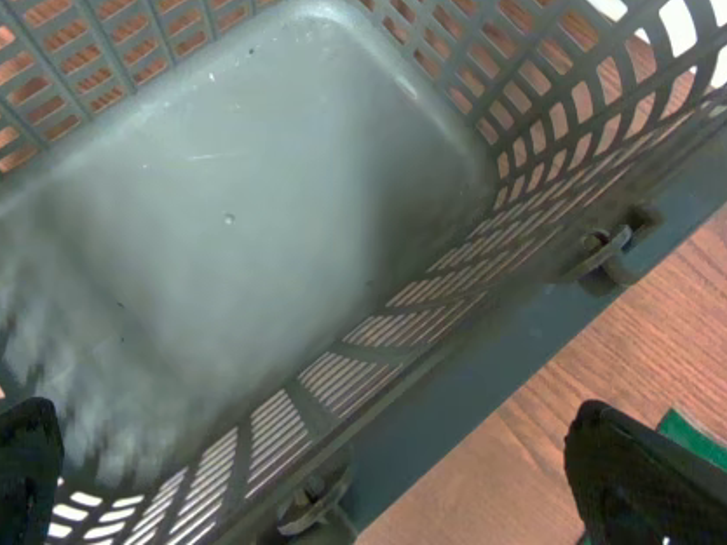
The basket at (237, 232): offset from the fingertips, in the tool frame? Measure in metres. 0.050 to the left; 0.103 down; 0.288 forward
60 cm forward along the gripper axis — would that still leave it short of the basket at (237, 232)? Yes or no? no
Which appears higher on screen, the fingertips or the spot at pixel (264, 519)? the fingertips
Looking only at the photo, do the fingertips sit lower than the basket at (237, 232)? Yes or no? yes
